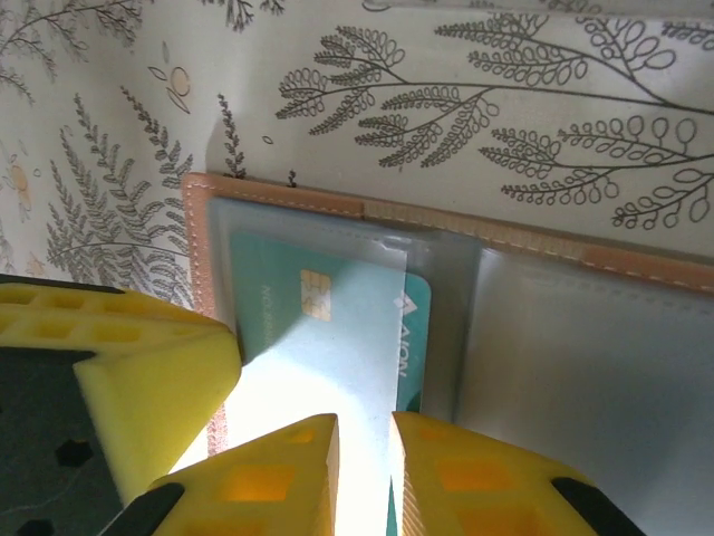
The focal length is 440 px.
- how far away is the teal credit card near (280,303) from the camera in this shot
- I'd say 0.106 metres.
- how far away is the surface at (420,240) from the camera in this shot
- I'd say 0.080 metres.
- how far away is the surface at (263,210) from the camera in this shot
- I'd say 0.100 metres.
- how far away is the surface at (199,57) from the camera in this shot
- I'd say 0.109 metres.
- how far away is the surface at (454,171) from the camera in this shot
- I'd say 0.082 metres.
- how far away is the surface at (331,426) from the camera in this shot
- I'd say 0.083 metres.
